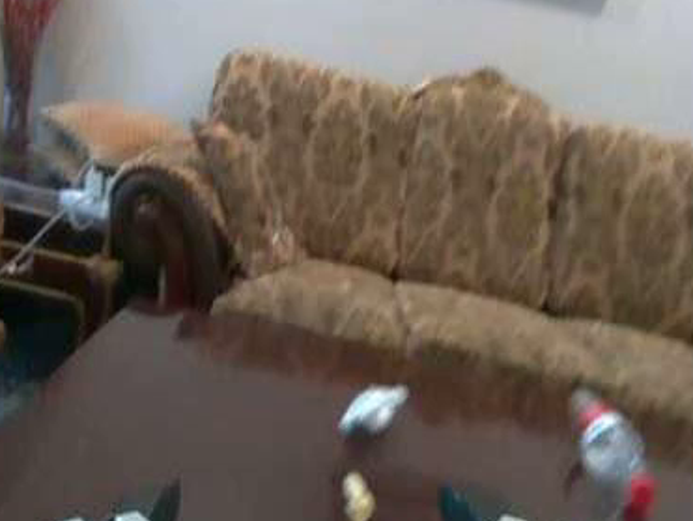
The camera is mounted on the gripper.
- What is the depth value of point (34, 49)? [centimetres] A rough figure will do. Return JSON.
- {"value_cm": 226}
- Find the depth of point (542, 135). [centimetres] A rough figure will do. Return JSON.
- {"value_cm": 223}
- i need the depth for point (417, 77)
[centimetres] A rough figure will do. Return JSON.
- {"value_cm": 247}
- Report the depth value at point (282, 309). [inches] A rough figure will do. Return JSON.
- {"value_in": 62}
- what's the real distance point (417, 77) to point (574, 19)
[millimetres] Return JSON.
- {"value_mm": 615}
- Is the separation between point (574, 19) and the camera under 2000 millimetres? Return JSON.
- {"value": false}
